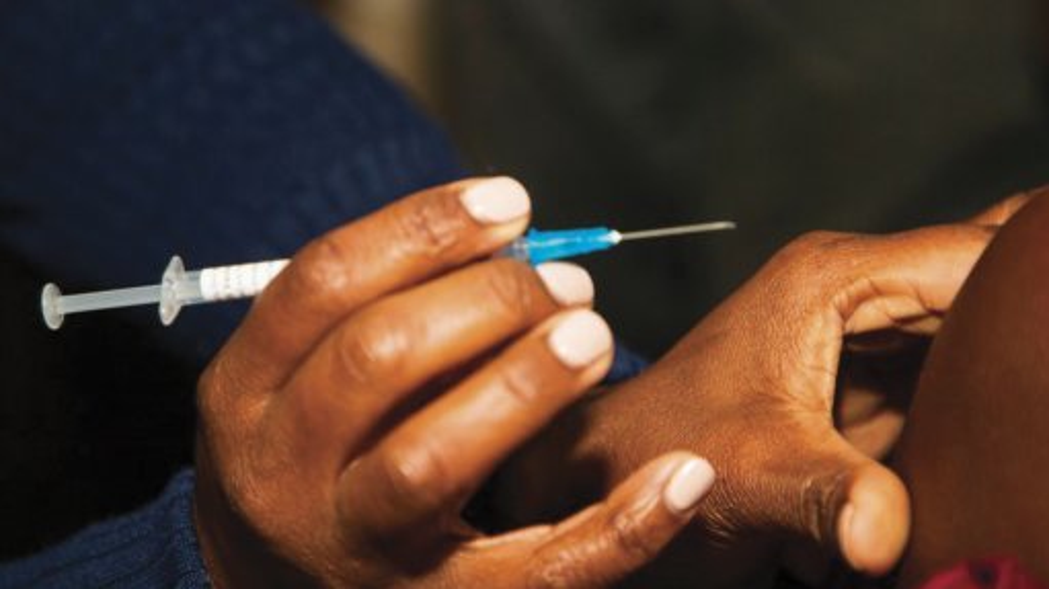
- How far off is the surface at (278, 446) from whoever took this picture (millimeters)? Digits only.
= 292
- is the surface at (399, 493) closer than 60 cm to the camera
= Yes
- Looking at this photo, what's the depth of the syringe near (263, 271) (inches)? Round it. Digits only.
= 12
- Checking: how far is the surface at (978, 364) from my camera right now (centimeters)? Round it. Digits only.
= 30
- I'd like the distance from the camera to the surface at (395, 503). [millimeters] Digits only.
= 281
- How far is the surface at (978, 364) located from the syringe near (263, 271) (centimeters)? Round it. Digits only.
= 13
